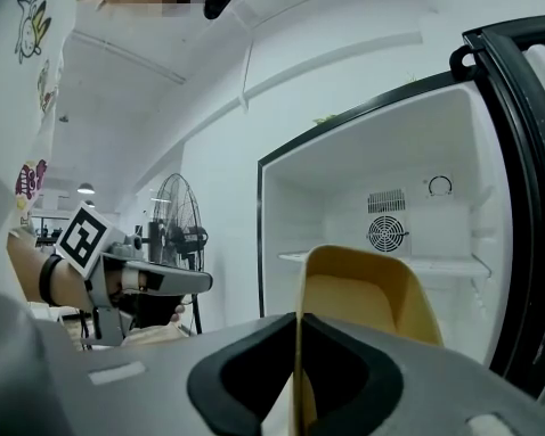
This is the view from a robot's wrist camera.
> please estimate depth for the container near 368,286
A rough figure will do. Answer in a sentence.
The estimated depth of the container near 368,286 from the camera is 14 centimetres.
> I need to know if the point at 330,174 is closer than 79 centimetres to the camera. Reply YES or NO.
YES
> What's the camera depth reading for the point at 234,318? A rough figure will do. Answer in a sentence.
The z-distance from the camera to the point at 234,318 is 108 centimetres.
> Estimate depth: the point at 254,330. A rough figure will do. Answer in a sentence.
From the viewpoint of this photo, the point at 254,330 is 8 centimetres away.
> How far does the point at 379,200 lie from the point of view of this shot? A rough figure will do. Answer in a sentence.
Along the camera's viewing axis, the point at 379,200 is 34 centimetres out.
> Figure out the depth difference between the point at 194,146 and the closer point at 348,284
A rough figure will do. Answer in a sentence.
From the viewpoint, the point at 194,146 is farther than the point at 348,284 by approximately 157 centimetres.
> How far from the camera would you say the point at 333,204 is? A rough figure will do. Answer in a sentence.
The image puts the point at 333,204 at a depth of 44 centimetres.
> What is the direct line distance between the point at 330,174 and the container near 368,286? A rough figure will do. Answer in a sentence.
The point at 330,174 and the container near 368,286 are 28 centimetres apart.
